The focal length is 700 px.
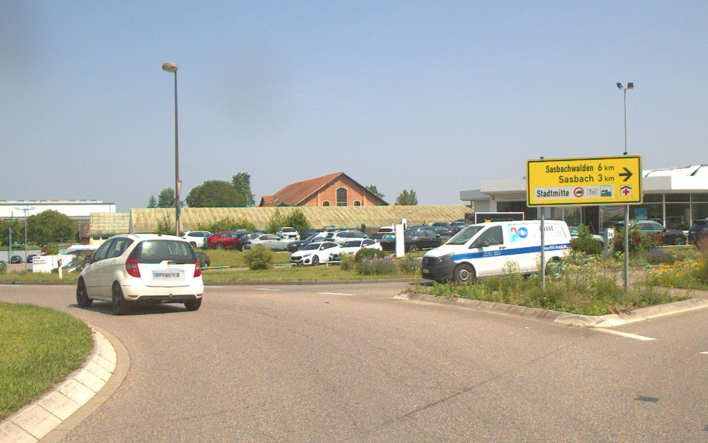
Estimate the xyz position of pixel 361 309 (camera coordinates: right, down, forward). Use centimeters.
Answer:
(15, 175, 1455)

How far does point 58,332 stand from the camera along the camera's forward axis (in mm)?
9651

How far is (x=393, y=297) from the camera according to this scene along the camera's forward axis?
17166 mm

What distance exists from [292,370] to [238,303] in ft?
28.0

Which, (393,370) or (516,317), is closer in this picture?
(393,370)

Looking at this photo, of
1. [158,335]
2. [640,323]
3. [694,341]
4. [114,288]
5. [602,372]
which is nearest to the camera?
[602,372]

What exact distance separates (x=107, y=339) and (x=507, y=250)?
14421 mm

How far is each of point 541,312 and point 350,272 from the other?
14318 mm

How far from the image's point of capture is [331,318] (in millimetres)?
12847

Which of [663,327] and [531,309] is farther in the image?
[531,309]

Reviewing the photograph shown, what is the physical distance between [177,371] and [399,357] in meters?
2.70

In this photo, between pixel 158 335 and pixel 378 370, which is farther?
pixel 158 335

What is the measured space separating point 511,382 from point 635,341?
366 centimetres

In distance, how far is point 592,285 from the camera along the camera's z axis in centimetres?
1325

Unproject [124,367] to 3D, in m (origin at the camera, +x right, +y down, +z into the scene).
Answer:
(-2.60, 1.58, 7.96)

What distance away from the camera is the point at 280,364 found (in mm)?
8131

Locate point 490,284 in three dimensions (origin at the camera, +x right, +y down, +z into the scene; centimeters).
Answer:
(341, 150, 1734)

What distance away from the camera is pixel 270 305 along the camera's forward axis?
15.5 metres

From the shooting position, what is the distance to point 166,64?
27.5 meters

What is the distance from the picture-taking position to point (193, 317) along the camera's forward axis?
13.3 meters

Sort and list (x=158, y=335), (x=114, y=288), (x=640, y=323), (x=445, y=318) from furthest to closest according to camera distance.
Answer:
(x=114, y=288)
(x=445, y=318)
(x=640, y=323)
(x=158, y=335)

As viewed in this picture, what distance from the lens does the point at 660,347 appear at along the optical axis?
370 inches

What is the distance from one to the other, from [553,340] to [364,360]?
317 cm
